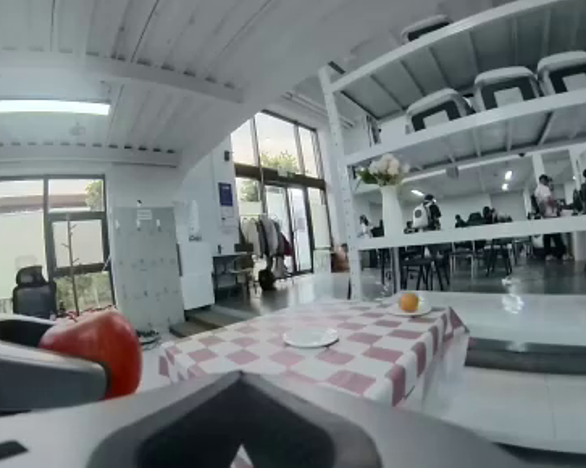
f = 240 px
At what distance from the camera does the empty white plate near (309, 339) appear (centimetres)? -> ~63.9cm
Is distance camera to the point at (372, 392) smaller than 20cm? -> no
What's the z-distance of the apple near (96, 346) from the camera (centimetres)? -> ~11.1cm
